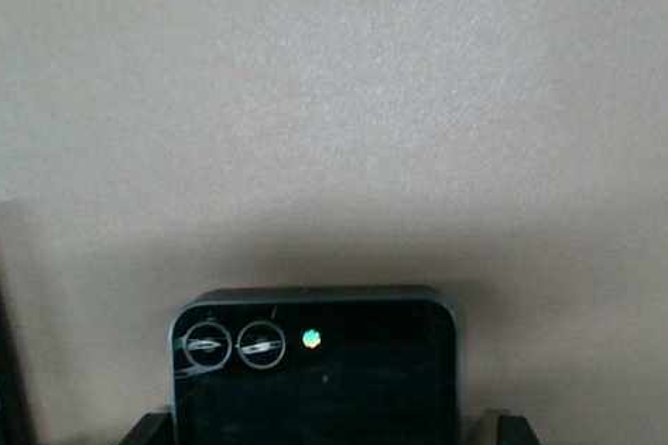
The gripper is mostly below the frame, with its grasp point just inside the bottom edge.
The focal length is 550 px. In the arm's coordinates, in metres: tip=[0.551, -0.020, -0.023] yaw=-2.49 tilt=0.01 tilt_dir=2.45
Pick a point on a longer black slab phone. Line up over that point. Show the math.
Longer black slab phone: pixel (315, 406)
Spot straight below the gripper: (337, 427)
Offset right in the image ~ -0.003 m
Offset up in the image ~ 0.019 m
Image right, in the arm's axes = (cos(yaw), sin(yaw)) = (cos(-2.49), sin(-2.49)) = (-0.795, -0.606)
Image up, in the arm's axes = (-sin(yaw), cos(yaw)) = (0.606, -0.795)
Move = offset right * image right + offset up * image up = -0.003 * (-0.795, -0.606) + 0.019 * (0.606, -0.795) = (0.014, -0.013) m
Target = tip + move = (0.551, -0.020) + (0.014, -0.013) = (0.565, -0.033) m
Distance to move = sqrt(0.014**2 + (-0.013)**2) = 0.019 m
Lined up before the move (within 0.02 m)? 0.019 < 0.02, so yes
